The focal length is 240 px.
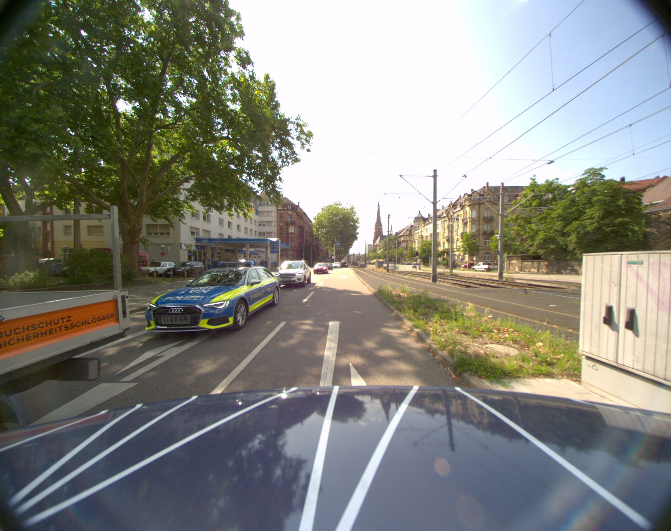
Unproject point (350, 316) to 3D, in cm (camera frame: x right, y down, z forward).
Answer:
(41, 144, 708)

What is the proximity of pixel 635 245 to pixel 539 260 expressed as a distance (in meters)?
8.45

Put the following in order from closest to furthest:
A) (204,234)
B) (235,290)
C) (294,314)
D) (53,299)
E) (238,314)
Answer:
(238,314), (235,290), (294,314), (53,299), (204,234)

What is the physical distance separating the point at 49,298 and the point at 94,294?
1383 millimetres

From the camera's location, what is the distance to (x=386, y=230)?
3042 centimetres

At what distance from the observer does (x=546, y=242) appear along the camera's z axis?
29929mm

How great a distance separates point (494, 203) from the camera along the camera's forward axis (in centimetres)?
5854

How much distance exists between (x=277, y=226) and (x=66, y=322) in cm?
6513

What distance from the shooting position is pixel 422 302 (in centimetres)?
802

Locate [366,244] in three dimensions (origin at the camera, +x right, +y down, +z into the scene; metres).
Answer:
(7.70, -6.04, 60.55)

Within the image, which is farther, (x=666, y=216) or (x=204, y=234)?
(x=204, y=234)

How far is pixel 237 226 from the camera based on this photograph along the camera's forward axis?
166 feet

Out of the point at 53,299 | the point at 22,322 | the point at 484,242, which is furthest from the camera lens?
the point at 484,242

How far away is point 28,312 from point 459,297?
10.9 meters

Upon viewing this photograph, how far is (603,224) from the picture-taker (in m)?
25.3

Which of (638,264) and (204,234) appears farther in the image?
(204,234)

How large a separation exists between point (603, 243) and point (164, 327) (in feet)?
123

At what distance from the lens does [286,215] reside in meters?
65.1

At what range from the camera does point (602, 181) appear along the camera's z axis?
26692mm

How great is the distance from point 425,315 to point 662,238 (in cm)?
3663

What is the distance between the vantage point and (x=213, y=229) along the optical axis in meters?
41.1

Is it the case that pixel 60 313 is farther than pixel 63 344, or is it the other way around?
pixel 60 313

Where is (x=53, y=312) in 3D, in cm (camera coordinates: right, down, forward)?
(-274, 43, 228)
